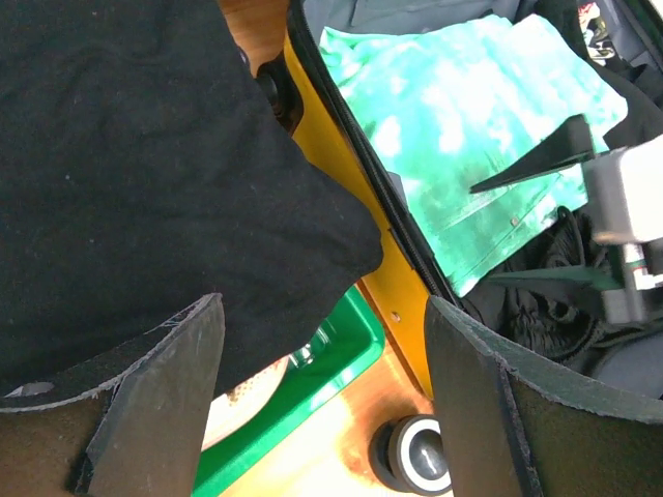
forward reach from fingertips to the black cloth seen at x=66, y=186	7 cm
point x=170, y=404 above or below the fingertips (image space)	below
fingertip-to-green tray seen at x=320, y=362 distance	17 cm
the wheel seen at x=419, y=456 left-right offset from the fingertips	7 cm right
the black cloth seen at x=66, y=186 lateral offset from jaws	12 cm left
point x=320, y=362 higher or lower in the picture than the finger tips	lower
